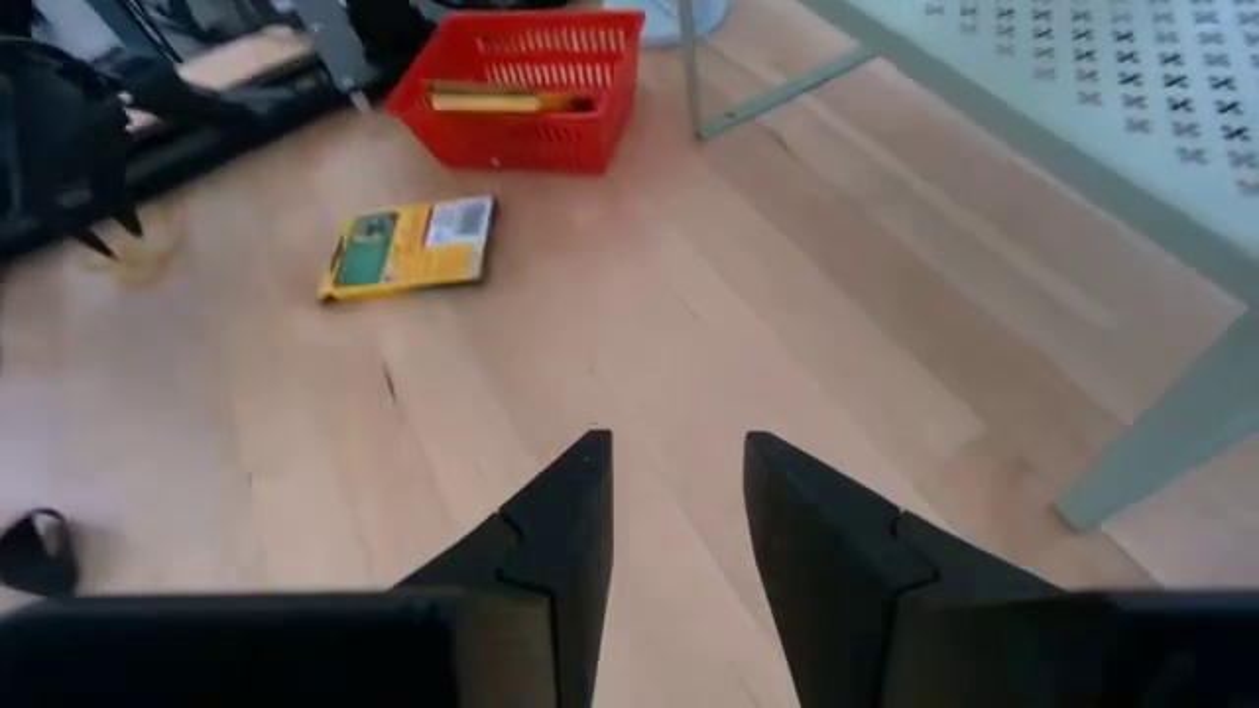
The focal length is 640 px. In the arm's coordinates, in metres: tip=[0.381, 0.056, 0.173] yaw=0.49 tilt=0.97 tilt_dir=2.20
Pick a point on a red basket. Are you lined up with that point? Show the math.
Red basket: at (561, 50)
Spot straight below the gripper: (740, 650)
Error right in the image ≈ -0.088 m
Error up in the image ≈ 0.392 m
Image right, in the arm's axes = (cos(yaw), sin(yaw)) = (cos(0.49), sin(0.49)) = (0.882, 0.471)
Image up, in the arm's axes = (-sin(yaw), cos(yaw)) = (-0.471, 0.882)
Move = error right × image right + error up × image up = -0.088 × (0.882, 0.471) + 0.392 × (-0.471, 0.882) = (-0.262, 0.304) m
New position = tip + move = (0.381, 0.056) + (-0.262, 0.304) = (0.119, 0.360) m
Length of the move = √((-0.262)² + 0.304²) = 0.401 m
Lined up (within 0.02 m)? 0.401 ≥ 0.02, so no
